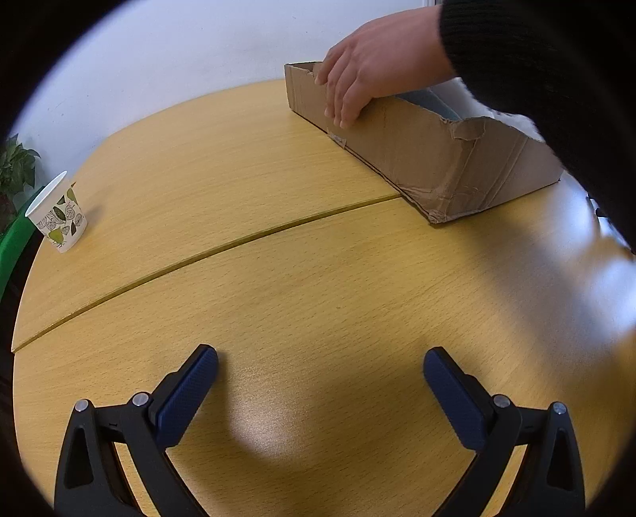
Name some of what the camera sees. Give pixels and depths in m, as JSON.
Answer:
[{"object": "box", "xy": [417, 146], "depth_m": 0.161}]

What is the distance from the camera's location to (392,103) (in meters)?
0.156

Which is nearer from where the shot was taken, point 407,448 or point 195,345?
point 407,448

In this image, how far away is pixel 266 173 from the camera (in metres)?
0.228

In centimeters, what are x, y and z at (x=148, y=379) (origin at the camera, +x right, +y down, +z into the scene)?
(-10.7, 6.5, 11.5)

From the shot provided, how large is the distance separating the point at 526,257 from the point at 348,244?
0.592ft

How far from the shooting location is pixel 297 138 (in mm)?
275

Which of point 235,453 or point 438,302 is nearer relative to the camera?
point 235,453

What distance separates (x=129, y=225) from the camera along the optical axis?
19.1 centimetres

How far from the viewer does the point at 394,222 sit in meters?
0.192

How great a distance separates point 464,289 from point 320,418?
130 millimetres

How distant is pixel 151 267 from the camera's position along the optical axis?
0.162 m

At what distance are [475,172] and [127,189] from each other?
1.266 feet

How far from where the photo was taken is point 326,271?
0.163 metres

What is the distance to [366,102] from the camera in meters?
0.165

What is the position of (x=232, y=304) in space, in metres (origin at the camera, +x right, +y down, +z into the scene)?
(-0.055, 0.018, 0.147)

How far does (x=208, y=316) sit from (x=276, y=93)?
1.914 feet

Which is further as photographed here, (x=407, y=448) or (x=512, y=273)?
(x=512, y=273)
